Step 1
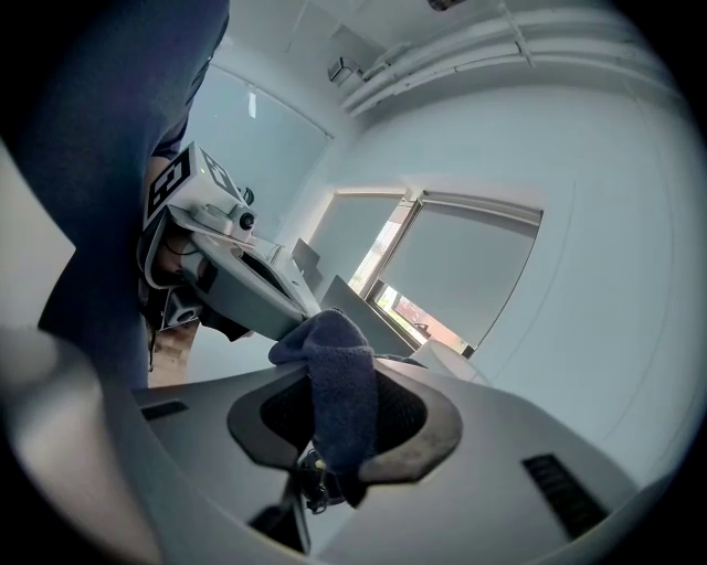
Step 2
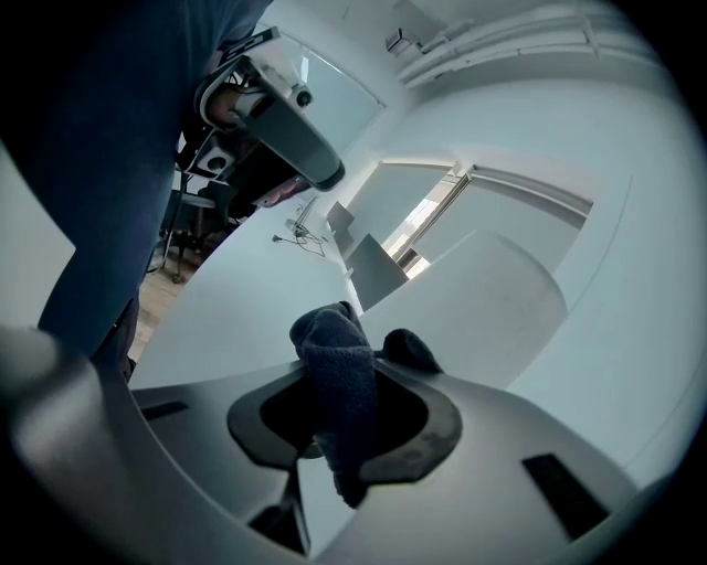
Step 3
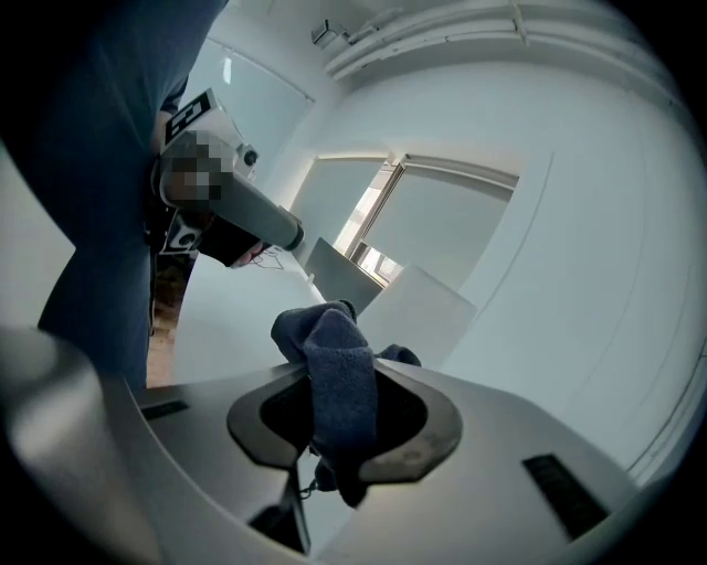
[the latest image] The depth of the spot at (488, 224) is 63.1 centimeters.
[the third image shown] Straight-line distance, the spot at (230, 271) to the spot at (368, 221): 93.3 centimeters.
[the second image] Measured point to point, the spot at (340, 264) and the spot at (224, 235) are 147.2 centimeters apart.
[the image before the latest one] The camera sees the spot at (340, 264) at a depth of 105.4 centimeters.
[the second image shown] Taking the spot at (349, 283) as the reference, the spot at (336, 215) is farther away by 78.5 centimeters.
